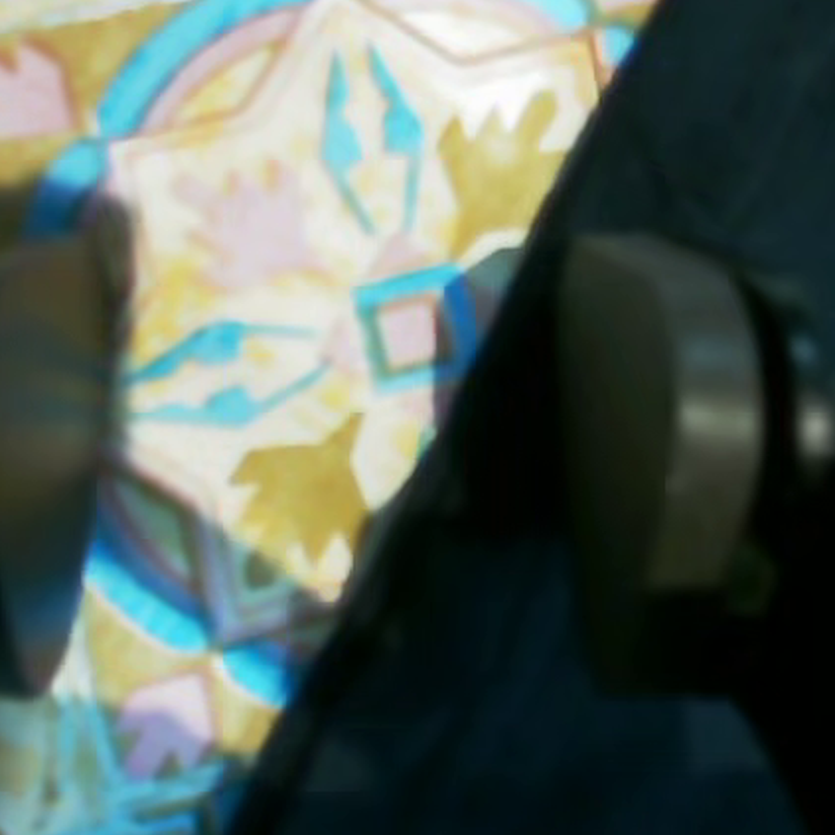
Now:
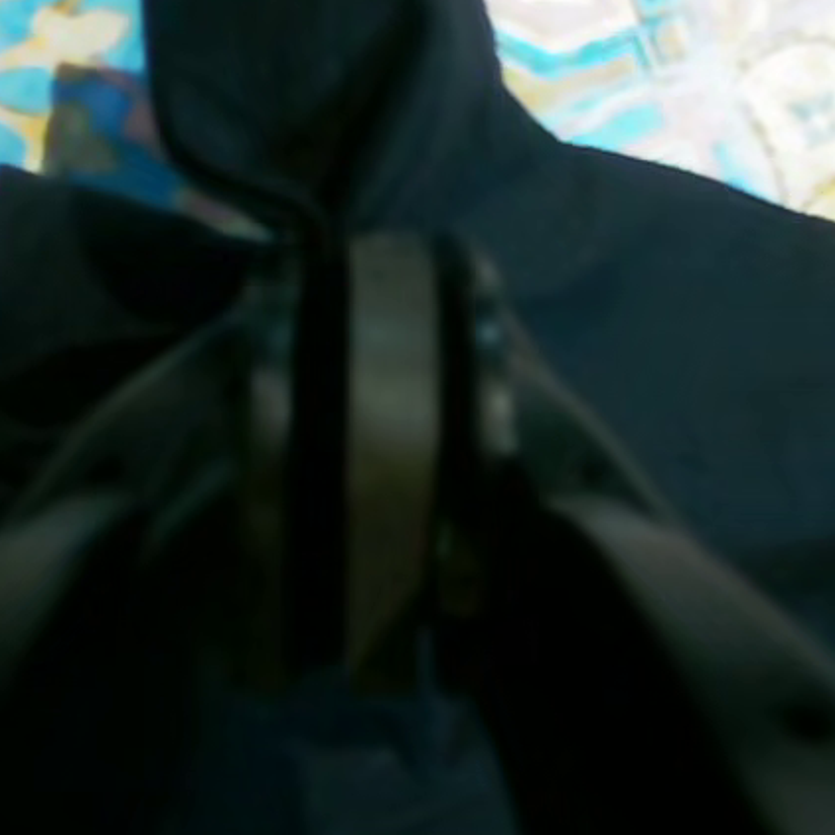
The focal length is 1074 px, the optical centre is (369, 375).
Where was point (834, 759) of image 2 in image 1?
on the gripper
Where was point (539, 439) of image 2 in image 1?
on the gripper
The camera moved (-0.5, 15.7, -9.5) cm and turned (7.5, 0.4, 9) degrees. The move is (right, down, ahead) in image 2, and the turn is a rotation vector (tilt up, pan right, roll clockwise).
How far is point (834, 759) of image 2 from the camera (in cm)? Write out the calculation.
Same point in image 1: it moves with the camera, so can't triangulate
Estimated depth ~ 6.2 cm
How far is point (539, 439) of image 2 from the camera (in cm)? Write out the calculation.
Same point in image 1: it moves with the camera, so can't triangulate
Estimated depth ~ 9.3 cm
